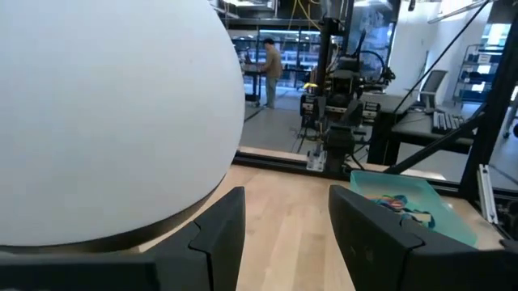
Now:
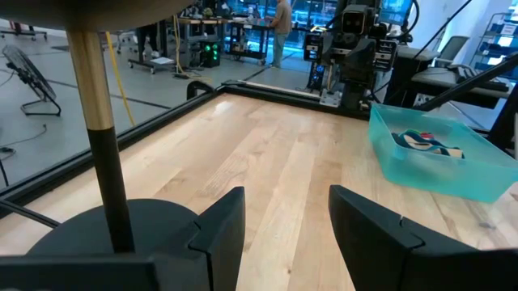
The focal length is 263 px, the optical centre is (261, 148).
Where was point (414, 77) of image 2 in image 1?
[393, 128]
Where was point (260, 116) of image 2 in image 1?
[253, 188]
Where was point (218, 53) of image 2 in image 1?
hidden
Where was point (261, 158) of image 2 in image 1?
[254, 236]
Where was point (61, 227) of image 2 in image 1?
out of view
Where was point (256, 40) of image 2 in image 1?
[250, 83]
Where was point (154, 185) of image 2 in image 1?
hidden
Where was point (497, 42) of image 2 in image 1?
[476, 70]
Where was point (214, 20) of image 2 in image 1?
hidden
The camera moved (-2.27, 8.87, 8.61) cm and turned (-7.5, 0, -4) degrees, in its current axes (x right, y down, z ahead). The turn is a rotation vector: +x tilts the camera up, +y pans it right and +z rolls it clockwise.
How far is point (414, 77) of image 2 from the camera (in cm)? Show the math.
Same point in image 1: (393, 128)
Lens distortion: small
Corrected for the turn = (393, 128) rotated by (7.5, 0, 4) degrees = (397, 102)
Disparity in y = 102 - 77 = 25 px
Pixels from centre = 102 - 148 = -46 px
Depth = (focal length * move down - pixels from centre * move ahead) / disparity = (263 * 8.87 - (-46) * 8.61) / 25 = (2332.81 - (-396.06)) / 25 = 2728.87 / 25 = 109.2 cm
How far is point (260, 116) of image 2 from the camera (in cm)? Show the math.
Same point in image 1: (253, 188)
Lens distortion: small
Corrected for the turn = (253, 188) rotated by (7.5, 0, 4) degrees = (252, 153)
Disparity in y = 153 - 116 = 37 px
Pixels from centre = 153 - 148 = 5 px
Depth = (focal length * move down - pixels from centre * move ahead) / disparity = (263 * 8.87 - 5 * 8.61) / 37 = (2332.81 - 43.05) / 37 = 2289.76 / 37 = 61.9 cm
